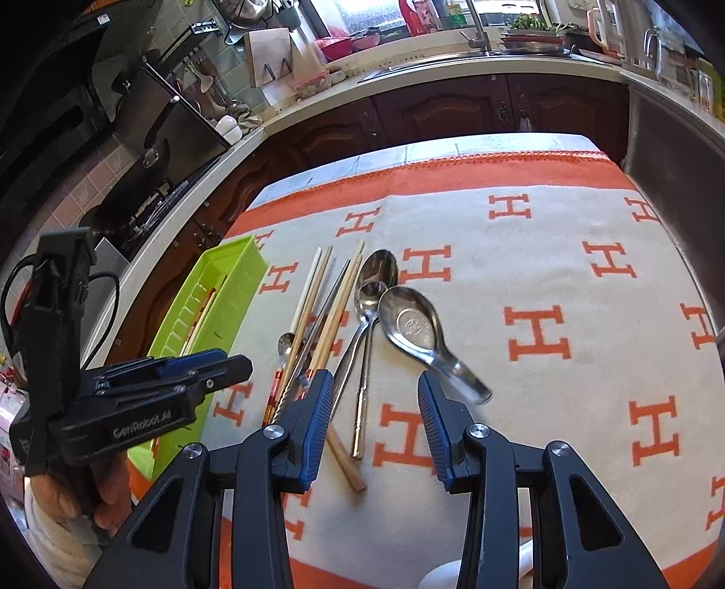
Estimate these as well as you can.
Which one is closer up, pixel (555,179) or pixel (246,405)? Pixel (246,405)
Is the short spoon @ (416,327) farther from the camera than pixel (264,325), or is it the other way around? Pixel (264,325)
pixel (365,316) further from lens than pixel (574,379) Yep
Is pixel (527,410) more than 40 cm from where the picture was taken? Nope
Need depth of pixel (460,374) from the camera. About 16.5 cm
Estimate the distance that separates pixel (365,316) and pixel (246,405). About 13.6 cm
